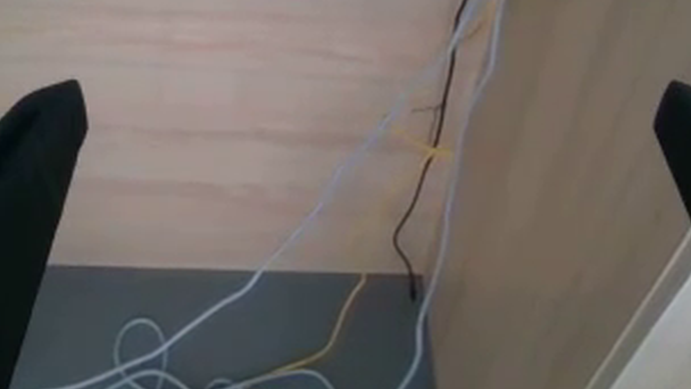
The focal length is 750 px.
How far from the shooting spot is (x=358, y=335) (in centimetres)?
123.6

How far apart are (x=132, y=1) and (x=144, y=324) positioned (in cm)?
55.4

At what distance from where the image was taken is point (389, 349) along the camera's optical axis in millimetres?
1226

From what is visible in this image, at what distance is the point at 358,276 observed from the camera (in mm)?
1306

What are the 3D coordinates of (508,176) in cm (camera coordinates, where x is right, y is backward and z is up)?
(18.8, -88.2, 2.1)

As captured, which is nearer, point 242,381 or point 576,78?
point 576,78

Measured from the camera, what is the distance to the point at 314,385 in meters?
1.18

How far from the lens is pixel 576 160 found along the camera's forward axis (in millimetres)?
706

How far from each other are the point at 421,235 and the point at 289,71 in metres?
0.37

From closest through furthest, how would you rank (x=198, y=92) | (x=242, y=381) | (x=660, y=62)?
(x=660, y=62), (x=198, y=92), (x=242, y=381)

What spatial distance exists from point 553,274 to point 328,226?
1.718ft

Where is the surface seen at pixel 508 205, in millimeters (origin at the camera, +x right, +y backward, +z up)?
(187, -882, -13)

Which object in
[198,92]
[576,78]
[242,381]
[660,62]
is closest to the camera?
[660,62]

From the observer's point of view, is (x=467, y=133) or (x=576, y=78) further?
(x=467, y=133)

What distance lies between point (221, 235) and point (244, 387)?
0.786 ft

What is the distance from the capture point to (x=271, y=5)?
0.91 m

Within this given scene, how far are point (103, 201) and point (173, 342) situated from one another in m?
0.25

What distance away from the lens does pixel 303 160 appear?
1.11m

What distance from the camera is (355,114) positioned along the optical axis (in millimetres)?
1051

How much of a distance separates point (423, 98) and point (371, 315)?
0.40 meters

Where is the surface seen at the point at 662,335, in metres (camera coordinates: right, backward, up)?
(0.233, -0.575, -0.103)

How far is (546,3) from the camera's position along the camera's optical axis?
0.77 meters

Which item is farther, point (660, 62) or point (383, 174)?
point (383, 174)
